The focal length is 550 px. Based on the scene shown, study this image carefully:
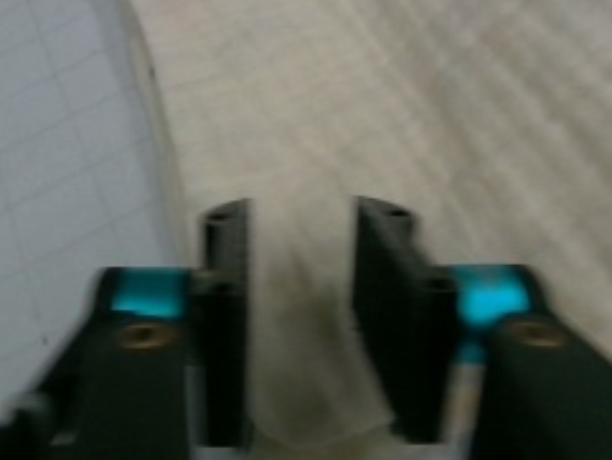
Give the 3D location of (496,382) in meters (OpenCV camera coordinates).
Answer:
(0.022, 0.018, 0.066)

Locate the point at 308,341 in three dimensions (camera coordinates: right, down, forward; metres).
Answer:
(0.000, 0.020, 0.102)

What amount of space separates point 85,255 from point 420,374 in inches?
3.41

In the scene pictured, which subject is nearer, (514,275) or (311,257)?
(514,275)

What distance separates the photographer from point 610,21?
0.474 ft

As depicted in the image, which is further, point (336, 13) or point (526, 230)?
point (336, 13)

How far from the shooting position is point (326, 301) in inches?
4.24

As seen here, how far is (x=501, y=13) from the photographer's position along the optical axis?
0.491 feet

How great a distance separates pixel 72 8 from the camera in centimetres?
17.0

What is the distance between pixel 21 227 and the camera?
13.3 cm

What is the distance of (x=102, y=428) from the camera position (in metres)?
0.052

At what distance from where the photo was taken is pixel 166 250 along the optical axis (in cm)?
12.1

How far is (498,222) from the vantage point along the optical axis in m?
0.122

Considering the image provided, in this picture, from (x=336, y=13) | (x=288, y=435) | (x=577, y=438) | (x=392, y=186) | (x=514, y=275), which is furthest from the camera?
(x=336, y=13)

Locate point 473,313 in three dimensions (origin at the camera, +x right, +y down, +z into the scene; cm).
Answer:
(2.2, 1.1, 7.5)

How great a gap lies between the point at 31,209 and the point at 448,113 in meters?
0.107

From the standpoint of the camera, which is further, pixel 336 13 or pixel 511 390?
pixel 336 13

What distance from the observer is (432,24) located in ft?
0.493

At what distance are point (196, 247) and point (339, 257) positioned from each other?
30 mm

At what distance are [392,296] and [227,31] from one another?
0.350 feet

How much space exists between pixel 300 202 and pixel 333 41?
0.166 ft

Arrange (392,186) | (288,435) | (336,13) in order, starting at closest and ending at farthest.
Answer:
(288,435), (392,186), (336,13)
